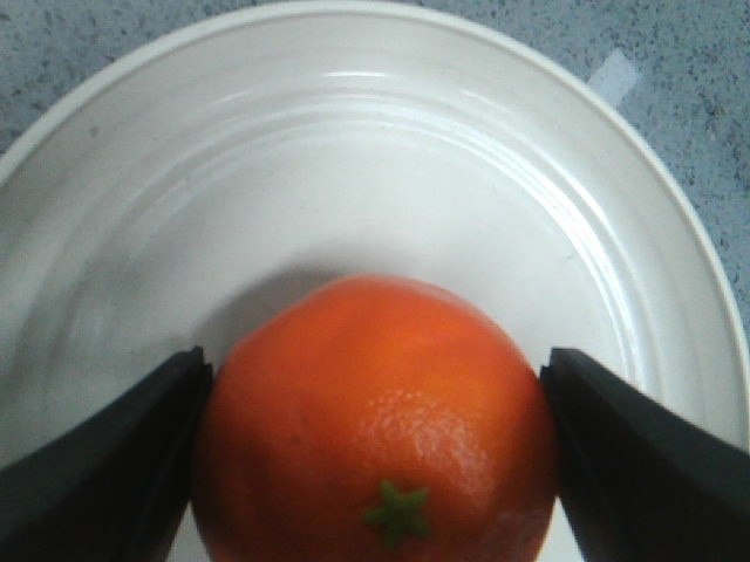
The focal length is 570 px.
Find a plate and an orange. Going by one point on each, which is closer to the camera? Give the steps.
Plate: at (277, 149), depth ~ 15.1 cm
Orange: at (376, 427), depth ~ 8.7 cm
Compare the depths: 8.7 < 15.1
Closer: orange
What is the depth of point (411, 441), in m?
0.086
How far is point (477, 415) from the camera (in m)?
0.090
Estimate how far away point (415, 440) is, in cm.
8.6
